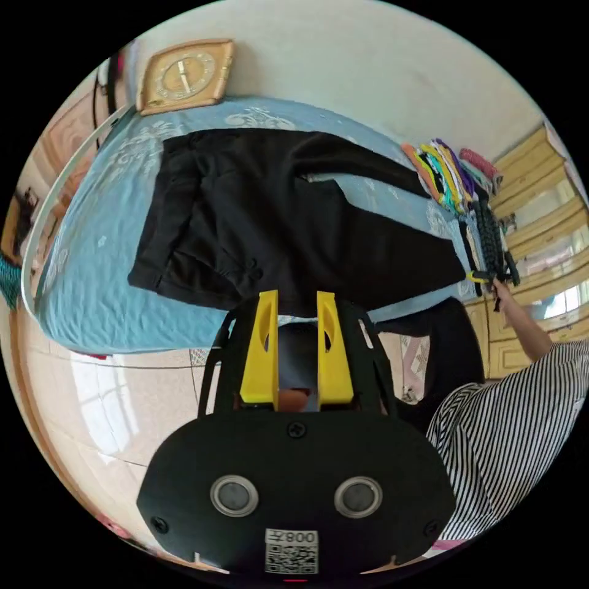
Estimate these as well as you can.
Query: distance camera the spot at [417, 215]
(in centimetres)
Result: Approx. 54.4 cm
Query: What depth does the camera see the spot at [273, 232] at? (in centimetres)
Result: Approx. 30.4 cm
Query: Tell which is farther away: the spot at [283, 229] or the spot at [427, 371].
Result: The spot at [427, 371]
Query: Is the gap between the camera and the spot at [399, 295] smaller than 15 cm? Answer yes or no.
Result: No
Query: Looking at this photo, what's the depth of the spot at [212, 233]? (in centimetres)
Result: Approx. 26.4 cm
